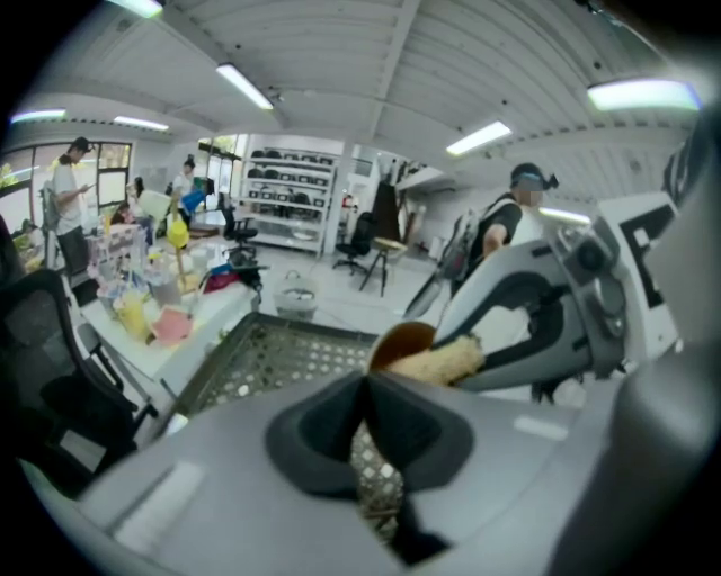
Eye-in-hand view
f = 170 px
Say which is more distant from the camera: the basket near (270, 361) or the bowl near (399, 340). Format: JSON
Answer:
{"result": "basket"}
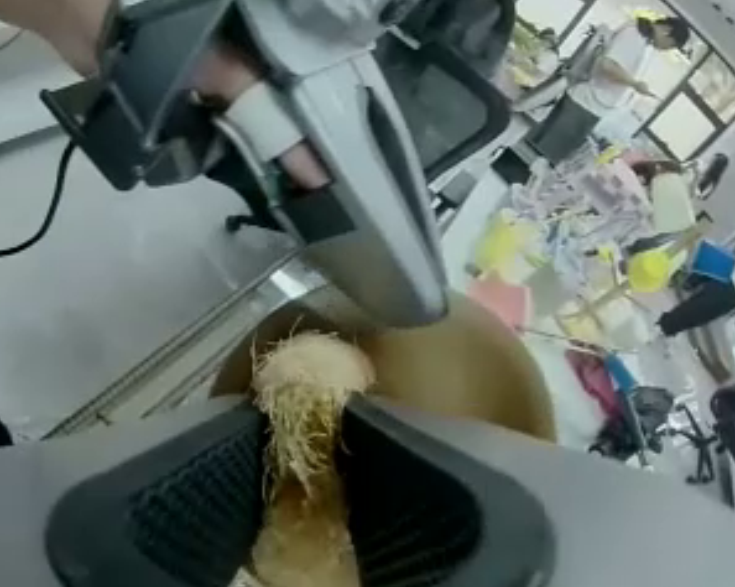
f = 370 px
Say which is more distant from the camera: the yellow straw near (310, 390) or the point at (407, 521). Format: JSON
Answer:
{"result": "yellow straw near (310, 390)"}
